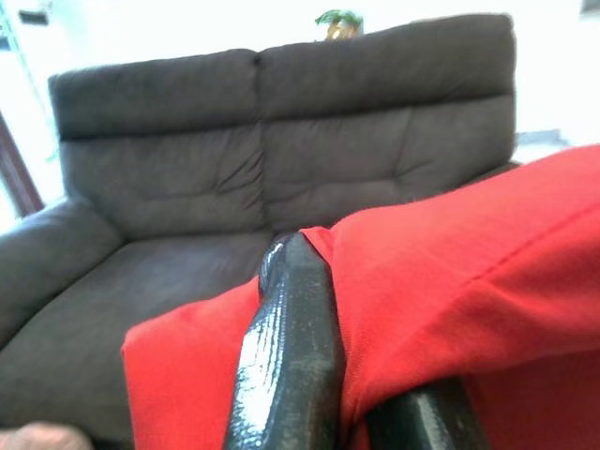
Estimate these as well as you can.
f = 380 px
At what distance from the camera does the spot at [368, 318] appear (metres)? 0.059
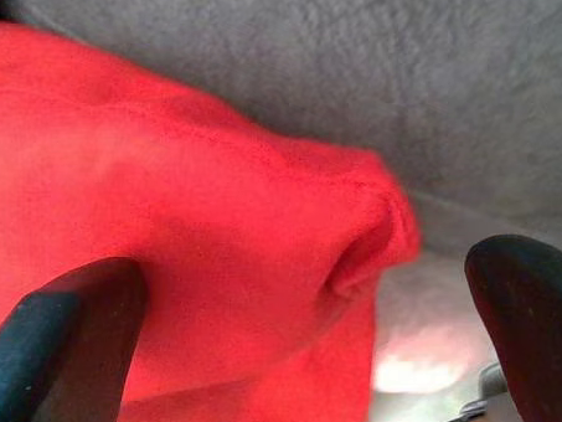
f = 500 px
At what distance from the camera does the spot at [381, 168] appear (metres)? 0.093
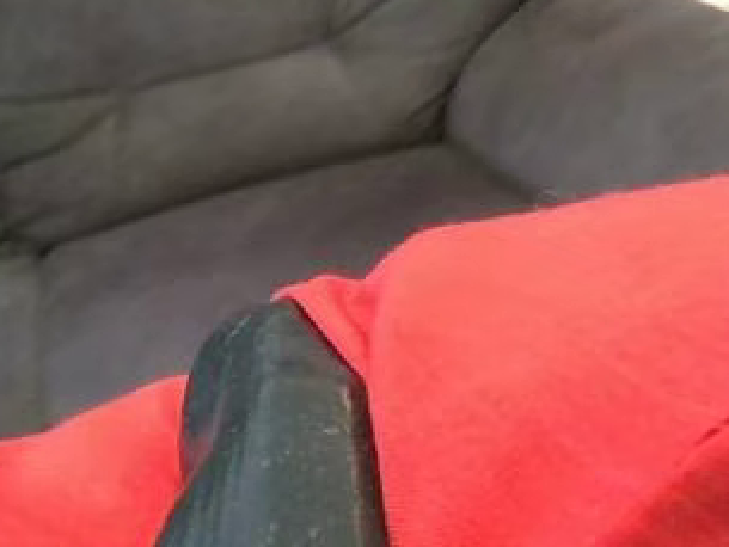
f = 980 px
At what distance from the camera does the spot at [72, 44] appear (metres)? 0.901
